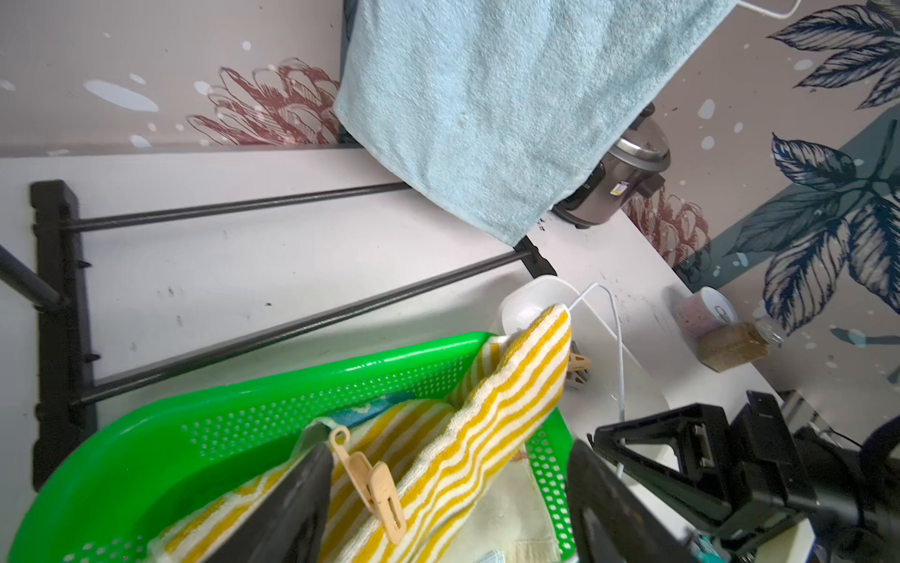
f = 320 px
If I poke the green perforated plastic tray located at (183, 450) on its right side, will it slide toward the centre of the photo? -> No
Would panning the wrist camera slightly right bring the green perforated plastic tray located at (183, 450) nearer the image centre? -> No
